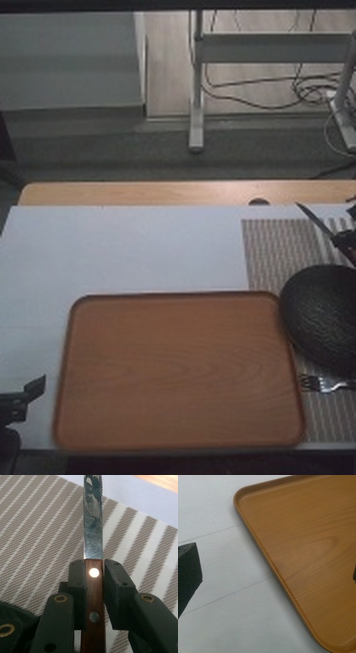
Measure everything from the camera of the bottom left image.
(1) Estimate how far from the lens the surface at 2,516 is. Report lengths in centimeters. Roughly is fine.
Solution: 17cm
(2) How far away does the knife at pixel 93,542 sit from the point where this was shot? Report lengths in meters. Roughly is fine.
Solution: 0.10m
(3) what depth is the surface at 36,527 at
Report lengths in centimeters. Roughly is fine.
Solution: 16cm
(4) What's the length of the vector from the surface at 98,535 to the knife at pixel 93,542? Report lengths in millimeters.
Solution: 6mm
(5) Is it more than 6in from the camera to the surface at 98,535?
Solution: no
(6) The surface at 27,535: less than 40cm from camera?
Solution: yes
